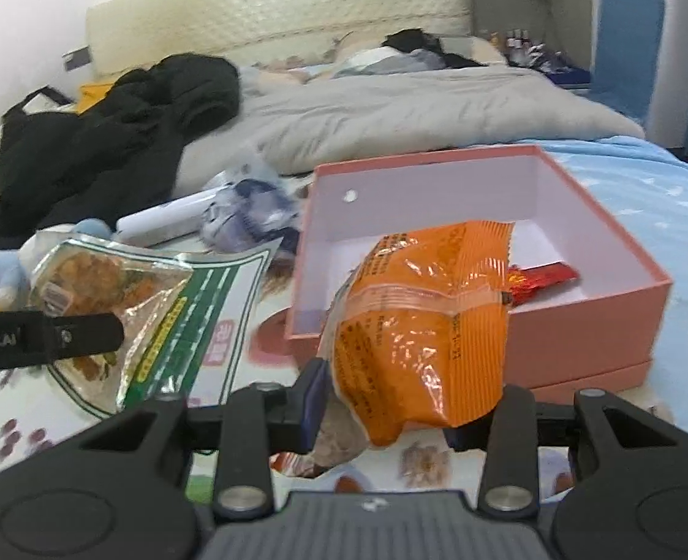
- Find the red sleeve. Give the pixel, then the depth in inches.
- There isn't a red sleeve in this view.
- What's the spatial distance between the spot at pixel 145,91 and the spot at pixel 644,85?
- 65.8 inches
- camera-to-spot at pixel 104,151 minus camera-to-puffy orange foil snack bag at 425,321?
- 25.9 inches
